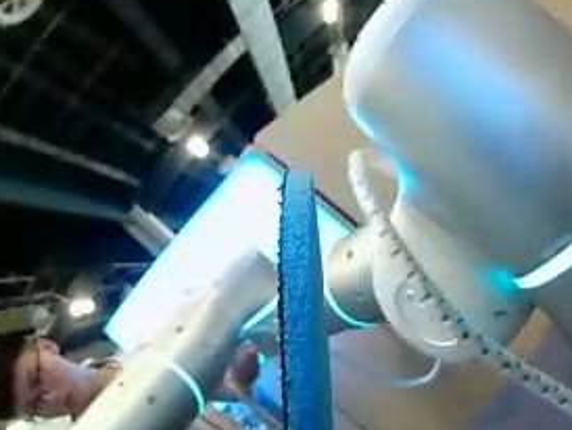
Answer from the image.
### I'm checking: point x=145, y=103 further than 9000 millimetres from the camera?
no

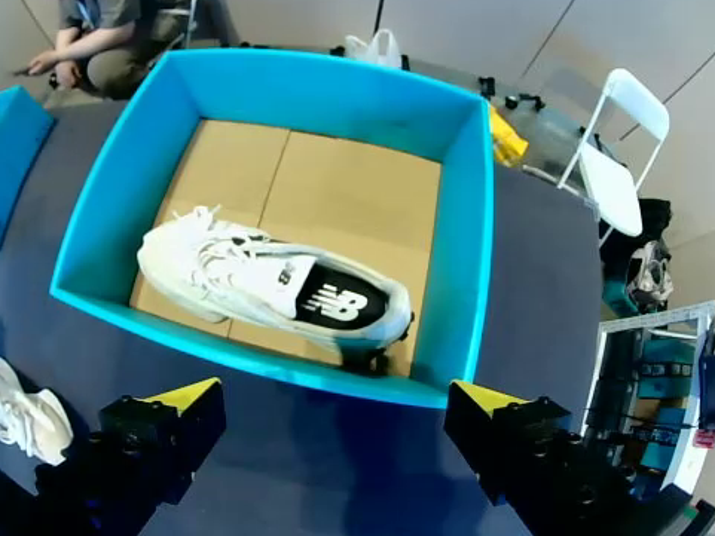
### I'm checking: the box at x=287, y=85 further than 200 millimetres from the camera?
yes

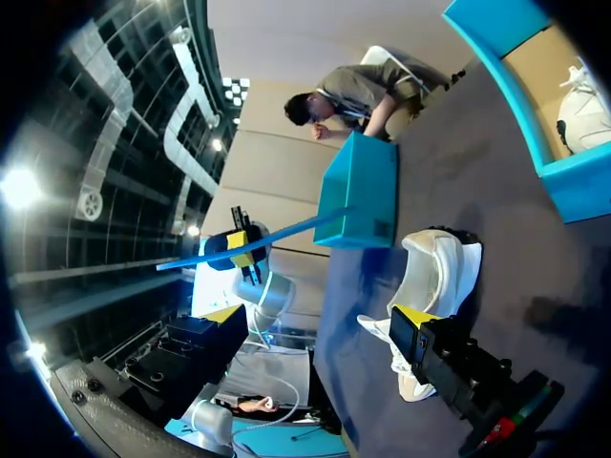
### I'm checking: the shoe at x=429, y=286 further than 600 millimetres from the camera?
no

